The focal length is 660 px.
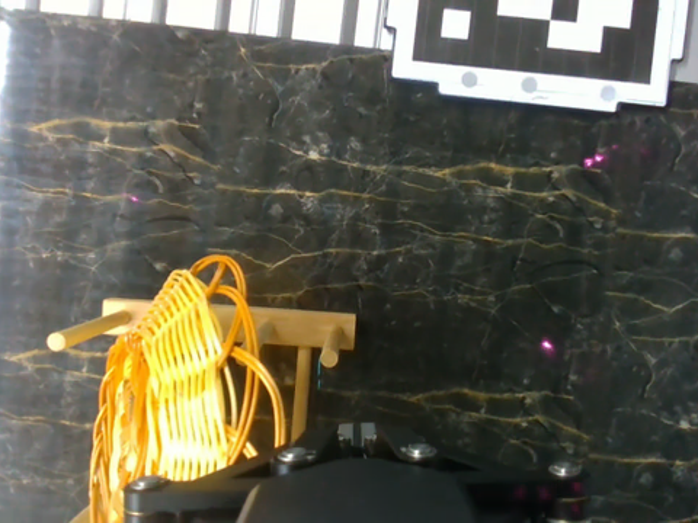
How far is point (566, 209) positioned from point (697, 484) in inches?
7.75

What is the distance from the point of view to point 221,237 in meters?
0.42

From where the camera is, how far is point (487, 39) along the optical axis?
405mm

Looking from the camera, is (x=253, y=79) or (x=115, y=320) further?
(x=253, y=79)

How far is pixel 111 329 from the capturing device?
37.8 centimetres

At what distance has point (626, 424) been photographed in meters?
0.42

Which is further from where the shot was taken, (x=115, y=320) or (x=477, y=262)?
(x=477, y=262)

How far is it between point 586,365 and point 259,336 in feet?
0.68

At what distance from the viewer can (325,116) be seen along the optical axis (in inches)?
16.34

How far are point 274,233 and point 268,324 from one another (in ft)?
0.20

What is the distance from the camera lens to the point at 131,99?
0.42 m

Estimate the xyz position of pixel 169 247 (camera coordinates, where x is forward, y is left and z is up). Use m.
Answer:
(0.421, 0.114, 0.009)

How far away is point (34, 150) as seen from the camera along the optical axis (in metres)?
0.42

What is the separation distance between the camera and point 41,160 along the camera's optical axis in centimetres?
42.1

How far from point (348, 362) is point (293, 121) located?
0.517 ft

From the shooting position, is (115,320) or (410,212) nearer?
(115,320)

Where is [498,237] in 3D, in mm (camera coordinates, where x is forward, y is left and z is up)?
(416, -95, 15)

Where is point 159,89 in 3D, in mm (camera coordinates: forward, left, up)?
(417, 119, 108)

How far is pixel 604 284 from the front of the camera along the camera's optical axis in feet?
1.36

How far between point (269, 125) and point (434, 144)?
10.5 cm

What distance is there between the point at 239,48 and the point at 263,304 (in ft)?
0.53
